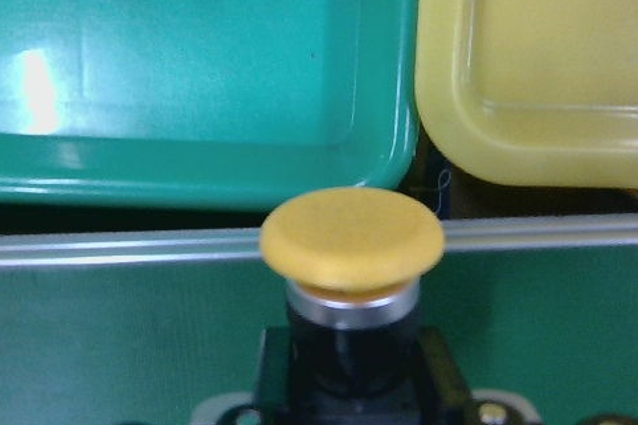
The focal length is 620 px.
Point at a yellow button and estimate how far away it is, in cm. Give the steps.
Location: (343, 238)
Endpoints: (261, 240), (444, 240)
Size in pixels = 444 − 261 = 183 px
Real size ≈ 3.9 cm
Depth = focal length × real size / size in pixels = 620 × 3.9 / 183 = 13.2 cm
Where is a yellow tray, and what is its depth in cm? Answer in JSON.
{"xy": [572, 31], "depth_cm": 23.2}
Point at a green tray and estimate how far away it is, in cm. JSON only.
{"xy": [225, 69], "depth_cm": 23.8}
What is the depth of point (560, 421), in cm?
18.9
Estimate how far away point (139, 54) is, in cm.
23.7
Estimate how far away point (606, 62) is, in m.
0.234
